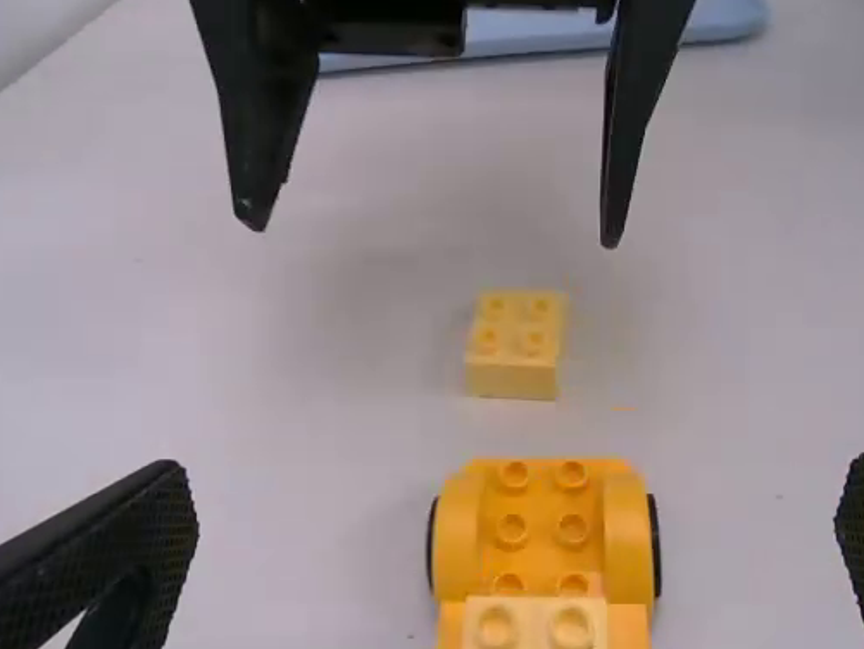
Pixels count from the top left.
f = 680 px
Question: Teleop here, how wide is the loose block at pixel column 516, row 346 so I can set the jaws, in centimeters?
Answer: The loose block at pixel column 516, row 346 is roughly 3.2 centimeters across.

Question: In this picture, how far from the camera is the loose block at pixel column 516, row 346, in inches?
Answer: Seen from the camera, the loose block at pixel column 516, row 346 lies at a depth of 9.2 inches.

